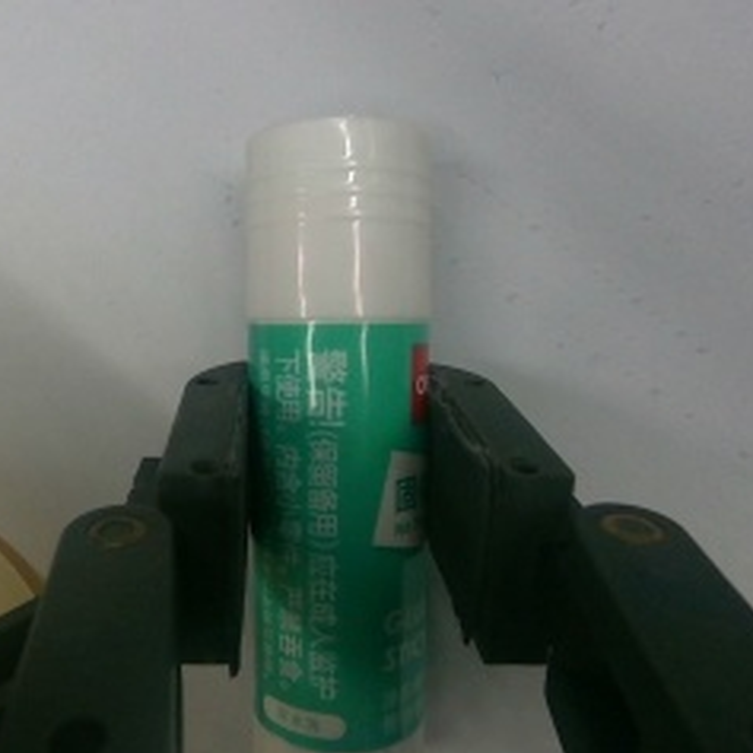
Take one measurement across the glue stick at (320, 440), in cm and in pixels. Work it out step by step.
Physical size ≈ 1.8 cm
Opposite edges: (255, 440), (424, 440)
Size in pixels = 424 − 255 = 169 px
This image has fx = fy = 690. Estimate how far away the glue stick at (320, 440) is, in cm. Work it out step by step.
Distance from the camera = focal length × physical size ÷ size in pixels = 690 × 1.8 ÷ 169 = 7.3 cm
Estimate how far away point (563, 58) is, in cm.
9.8
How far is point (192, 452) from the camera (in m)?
0.068
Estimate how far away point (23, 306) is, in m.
0.117
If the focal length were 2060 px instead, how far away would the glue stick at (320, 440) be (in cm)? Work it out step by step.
Distance from the camera = focal length × physical size ÷ size in pixels = 2060 × 1.8 ÷ 169 = 21.9 cm
